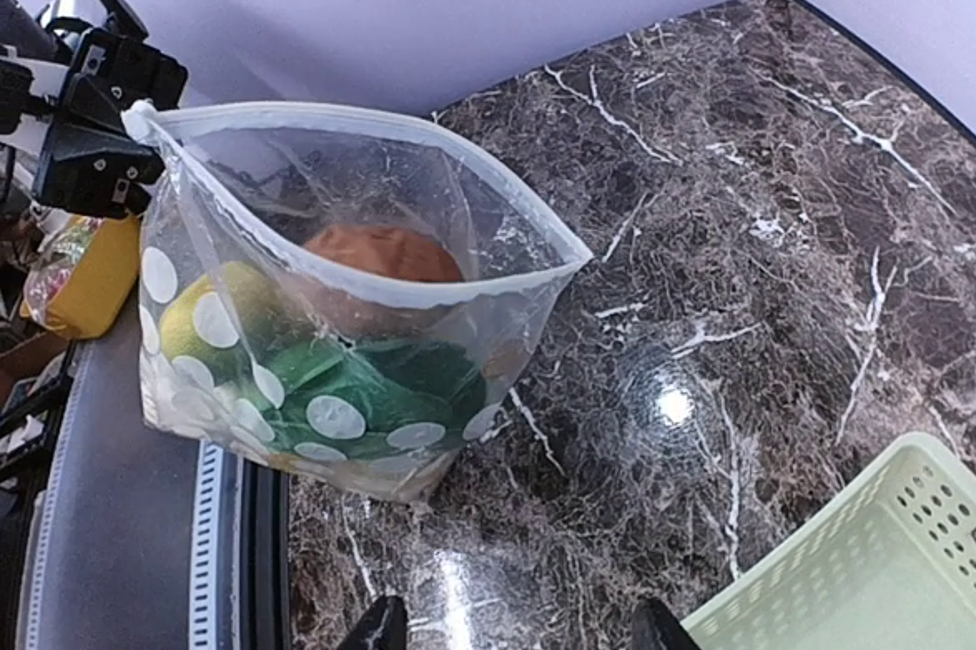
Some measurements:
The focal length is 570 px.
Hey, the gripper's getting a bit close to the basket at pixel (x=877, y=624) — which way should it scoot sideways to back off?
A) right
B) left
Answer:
B) left
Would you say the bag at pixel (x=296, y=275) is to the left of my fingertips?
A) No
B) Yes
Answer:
B) Yes
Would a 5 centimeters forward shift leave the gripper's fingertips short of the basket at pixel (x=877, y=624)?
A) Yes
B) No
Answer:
A) Yes
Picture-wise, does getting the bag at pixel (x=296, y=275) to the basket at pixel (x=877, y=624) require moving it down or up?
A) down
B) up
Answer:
A) down
